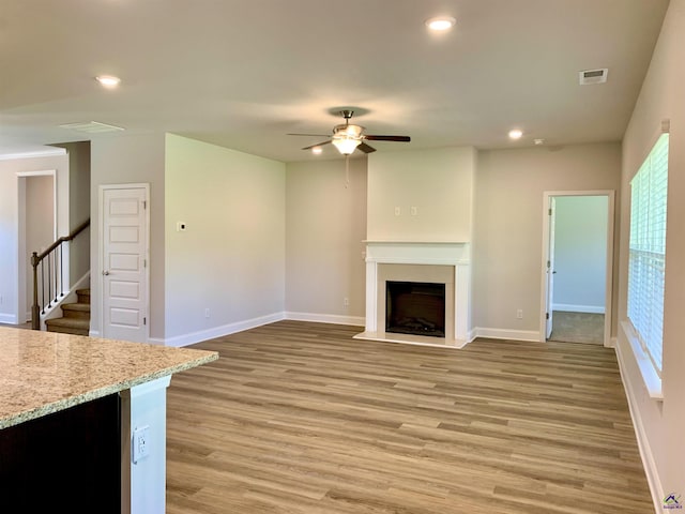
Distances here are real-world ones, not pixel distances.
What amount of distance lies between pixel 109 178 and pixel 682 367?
21.5 ft

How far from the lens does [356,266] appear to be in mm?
8328

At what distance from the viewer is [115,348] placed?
210cm

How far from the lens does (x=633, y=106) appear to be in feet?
15.8

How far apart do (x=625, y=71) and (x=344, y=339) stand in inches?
184

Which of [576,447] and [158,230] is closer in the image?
[576,447]

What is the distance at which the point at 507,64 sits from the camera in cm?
369

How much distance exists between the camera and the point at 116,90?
14.5 ft

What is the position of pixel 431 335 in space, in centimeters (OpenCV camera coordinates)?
(127, 112, 734)

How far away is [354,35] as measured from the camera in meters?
3.17

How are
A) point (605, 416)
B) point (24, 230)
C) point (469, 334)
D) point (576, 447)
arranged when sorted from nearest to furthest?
1. point (576, 447)
2. point (605, 416)
3. point (469, 334)
4. point (24, 230)

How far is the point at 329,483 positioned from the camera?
2928 millimetres

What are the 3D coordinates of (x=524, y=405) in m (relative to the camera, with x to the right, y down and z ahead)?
(1.54, 1.25, 4.33)

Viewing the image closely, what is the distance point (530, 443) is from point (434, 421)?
719 mm

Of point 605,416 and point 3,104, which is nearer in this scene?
point 605,416

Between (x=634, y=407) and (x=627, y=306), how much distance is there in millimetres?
1203

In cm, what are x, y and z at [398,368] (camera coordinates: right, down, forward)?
(61, 121, 555)

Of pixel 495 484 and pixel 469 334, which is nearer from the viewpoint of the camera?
pixel 495 484

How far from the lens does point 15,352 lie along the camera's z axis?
2035mm

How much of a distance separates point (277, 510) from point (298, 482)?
12.4 inches

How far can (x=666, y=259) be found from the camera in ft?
8.59

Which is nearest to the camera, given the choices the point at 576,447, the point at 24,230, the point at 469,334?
the point at 576,447

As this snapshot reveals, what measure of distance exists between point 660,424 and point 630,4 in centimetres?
221
